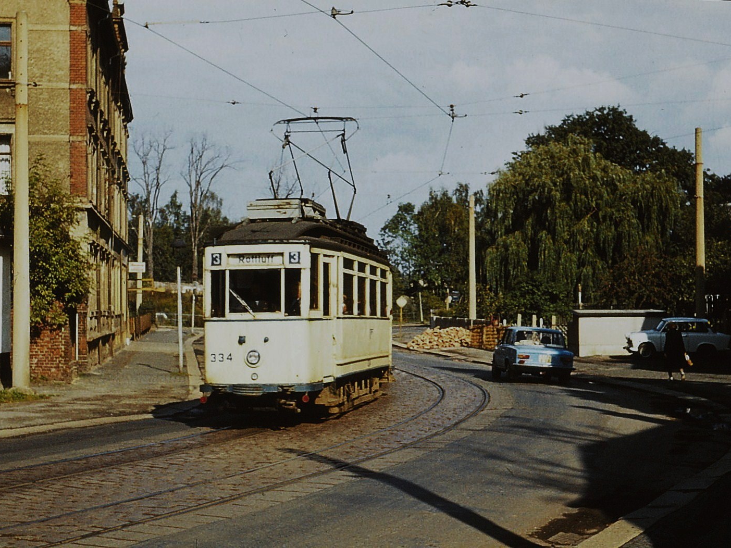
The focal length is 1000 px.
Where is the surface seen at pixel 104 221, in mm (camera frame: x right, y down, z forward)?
(-9209, -1847, 35166)

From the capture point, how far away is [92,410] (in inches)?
750

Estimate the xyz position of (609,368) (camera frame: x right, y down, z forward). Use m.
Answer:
(8.67, 3.36, 35.74)

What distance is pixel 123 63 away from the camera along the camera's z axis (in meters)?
44.8

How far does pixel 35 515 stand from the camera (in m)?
8.72

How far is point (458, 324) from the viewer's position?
59411mm

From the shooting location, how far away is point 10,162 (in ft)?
101

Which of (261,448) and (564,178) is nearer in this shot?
(261,448)

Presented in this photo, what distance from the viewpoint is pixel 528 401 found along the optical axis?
21.7 metres

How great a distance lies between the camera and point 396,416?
1828 centimetres

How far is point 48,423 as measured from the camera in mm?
16758

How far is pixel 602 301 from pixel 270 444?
3761cm

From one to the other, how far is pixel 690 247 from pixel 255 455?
55.4 metres

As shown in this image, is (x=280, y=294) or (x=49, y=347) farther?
(x=49, y=347)

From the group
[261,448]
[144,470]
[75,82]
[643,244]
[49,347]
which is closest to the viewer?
[144,470]

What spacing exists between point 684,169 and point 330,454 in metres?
64.2

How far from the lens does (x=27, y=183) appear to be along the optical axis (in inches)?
850

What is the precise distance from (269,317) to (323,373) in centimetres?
134

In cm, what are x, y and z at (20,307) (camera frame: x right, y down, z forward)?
(-720, 69, 2078)

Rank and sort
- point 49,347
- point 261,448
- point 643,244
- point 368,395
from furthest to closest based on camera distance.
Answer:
point 643,244, point 49,347, point 368,395, point 261,448

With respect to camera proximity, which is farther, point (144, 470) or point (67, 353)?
point (67, 353)

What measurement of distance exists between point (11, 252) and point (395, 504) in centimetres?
1700

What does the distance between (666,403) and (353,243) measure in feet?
25.7
